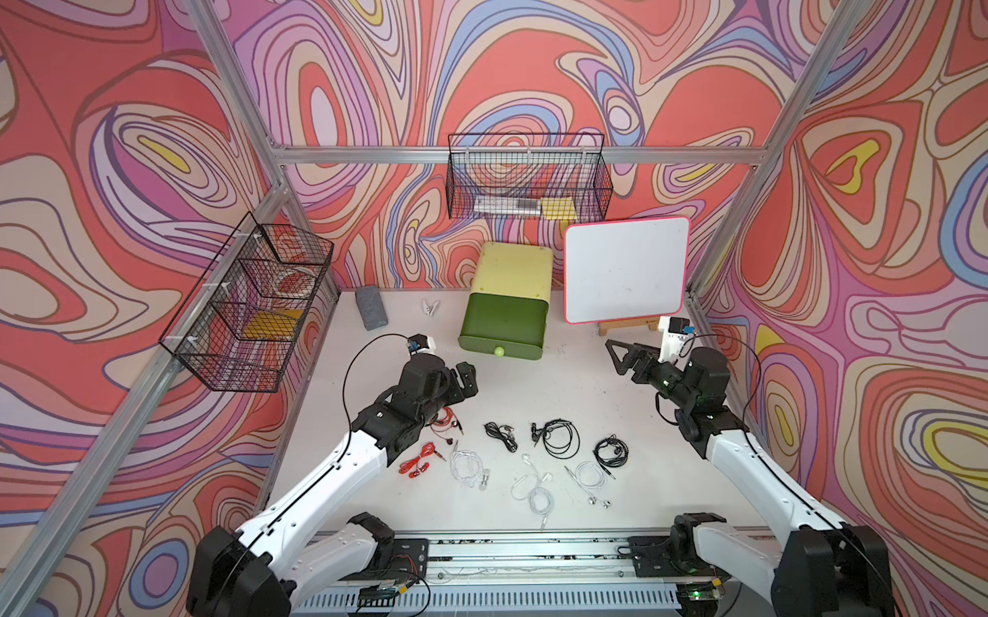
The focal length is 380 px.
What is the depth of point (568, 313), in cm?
106.5
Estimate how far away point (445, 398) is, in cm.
69.3
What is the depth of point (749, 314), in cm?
99.6
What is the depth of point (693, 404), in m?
0.636
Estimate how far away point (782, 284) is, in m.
0.871
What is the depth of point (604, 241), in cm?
98.8
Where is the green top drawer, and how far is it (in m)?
(506, 325), 0.940 m
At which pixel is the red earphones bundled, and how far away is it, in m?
(428, 448), 0.884 m
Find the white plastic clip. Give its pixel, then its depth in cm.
(427, 310), 114.2 cm
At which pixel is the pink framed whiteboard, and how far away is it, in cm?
(621, 269), 102.7 cm
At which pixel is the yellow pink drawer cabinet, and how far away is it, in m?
(506, 268), 0.973 m
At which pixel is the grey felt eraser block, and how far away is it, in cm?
(369, 298), 116.6 cm
